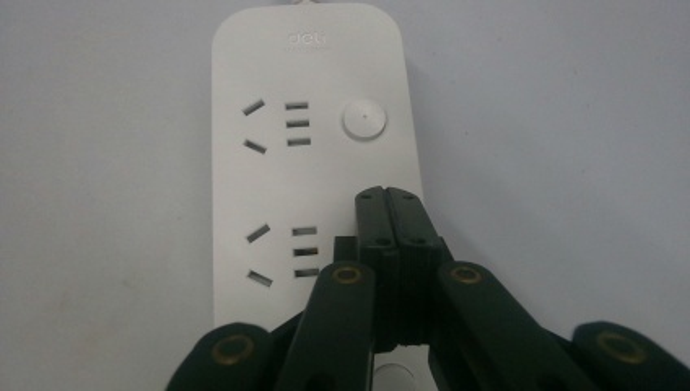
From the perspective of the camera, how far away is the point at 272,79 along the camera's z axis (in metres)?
0.121

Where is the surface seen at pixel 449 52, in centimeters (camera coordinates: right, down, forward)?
(4.8, -6.5, 16.2)

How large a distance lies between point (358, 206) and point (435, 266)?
24 mm

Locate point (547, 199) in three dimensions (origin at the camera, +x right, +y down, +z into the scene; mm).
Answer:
(86, 2, 148)

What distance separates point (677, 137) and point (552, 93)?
59 mm

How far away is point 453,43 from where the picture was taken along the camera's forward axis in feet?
0.535

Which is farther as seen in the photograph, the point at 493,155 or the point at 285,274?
the point at 493,155

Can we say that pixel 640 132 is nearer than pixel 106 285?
No

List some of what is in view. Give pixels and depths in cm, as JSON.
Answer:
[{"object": "round white button", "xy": [363, 119], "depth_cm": 11.8}, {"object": "strip", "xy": [314, 147], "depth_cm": 11.6}]

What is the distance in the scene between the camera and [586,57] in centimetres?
16.4

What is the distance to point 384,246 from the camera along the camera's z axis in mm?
73

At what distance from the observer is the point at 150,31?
0.158 meters

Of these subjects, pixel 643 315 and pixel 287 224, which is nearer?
pixel 287 224

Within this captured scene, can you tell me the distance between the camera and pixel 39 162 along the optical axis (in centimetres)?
14.3

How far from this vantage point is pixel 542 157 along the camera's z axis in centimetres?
15.2

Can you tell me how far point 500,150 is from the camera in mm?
152

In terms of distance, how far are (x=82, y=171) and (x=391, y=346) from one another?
0.463 feet

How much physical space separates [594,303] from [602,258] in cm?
1.9
